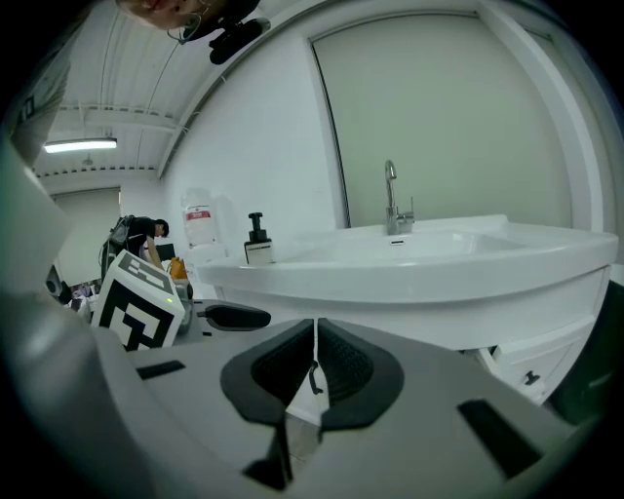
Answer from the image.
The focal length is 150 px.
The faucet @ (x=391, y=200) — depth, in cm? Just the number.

49.8

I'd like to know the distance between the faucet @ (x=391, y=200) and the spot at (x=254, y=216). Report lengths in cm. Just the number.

47.0

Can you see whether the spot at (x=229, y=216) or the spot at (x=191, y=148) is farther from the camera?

spot at (x=191, y=148)

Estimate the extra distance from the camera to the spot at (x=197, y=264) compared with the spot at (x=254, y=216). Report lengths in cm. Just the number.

56.1

